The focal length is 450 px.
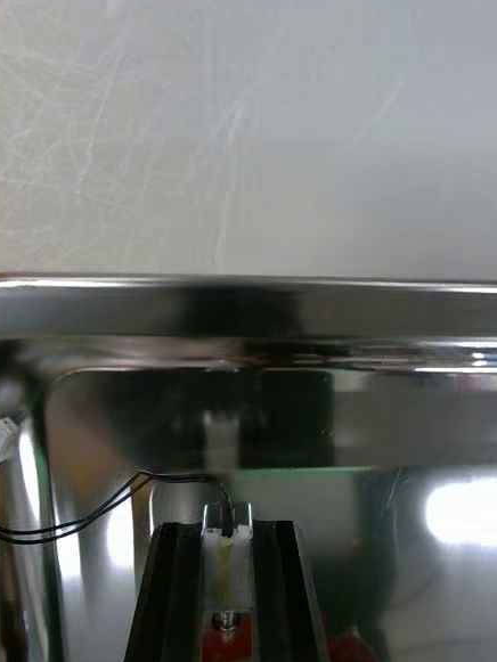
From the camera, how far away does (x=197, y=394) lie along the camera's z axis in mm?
120

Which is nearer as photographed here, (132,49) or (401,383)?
(132,49)

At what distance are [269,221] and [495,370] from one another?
7.5 cm

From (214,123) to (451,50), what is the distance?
2.26 inches

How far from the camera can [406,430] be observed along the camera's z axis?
12.8cm

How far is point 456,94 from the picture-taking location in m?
0.106

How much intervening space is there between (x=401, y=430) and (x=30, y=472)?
10.4 centimetres

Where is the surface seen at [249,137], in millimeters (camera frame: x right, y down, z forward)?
(0, -46, 105)

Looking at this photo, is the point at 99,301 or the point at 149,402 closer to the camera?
the point at 99,301

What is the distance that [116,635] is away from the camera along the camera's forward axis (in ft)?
0.453

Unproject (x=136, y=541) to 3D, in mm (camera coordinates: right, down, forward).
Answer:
(-33, 62, 130)

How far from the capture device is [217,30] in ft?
0.324

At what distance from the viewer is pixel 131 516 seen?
0.128 m

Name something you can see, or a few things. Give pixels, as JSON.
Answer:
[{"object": "black cable", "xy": [51, 529]}]

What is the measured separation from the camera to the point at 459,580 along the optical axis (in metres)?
0.144

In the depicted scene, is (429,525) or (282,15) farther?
(429,525)

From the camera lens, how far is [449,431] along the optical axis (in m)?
0.129

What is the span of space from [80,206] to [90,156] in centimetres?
1.2
